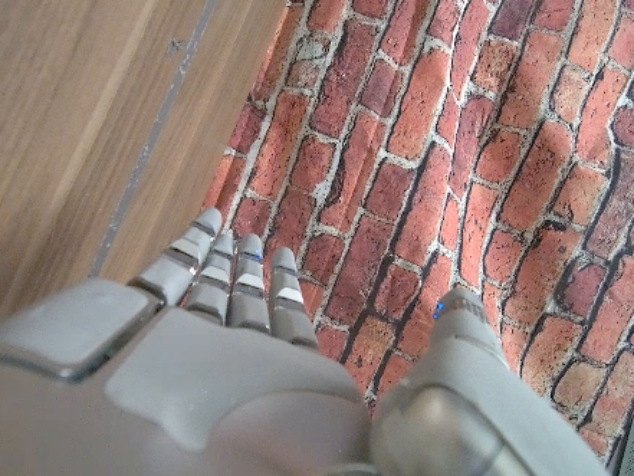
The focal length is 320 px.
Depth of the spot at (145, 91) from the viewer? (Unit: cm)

23.6 cm

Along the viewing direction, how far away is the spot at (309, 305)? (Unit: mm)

582 mm

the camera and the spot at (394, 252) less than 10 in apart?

nope

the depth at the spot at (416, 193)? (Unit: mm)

557 mm

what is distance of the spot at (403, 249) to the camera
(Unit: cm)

55.5 cm

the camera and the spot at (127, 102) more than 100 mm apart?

yep

